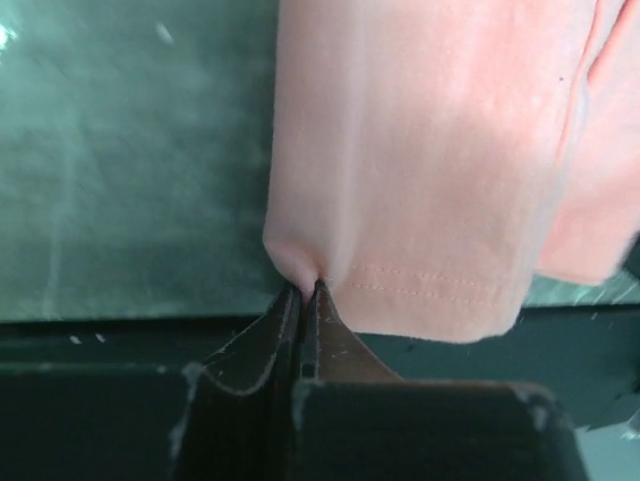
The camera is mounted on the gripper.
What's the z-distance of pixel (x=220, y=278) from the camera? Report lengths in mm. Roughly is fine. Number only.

137

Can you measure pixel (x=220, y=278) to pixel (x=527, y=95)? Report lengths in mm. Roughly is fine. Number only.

110

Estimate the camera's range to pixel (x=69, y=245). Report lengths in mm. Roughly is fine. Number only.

113

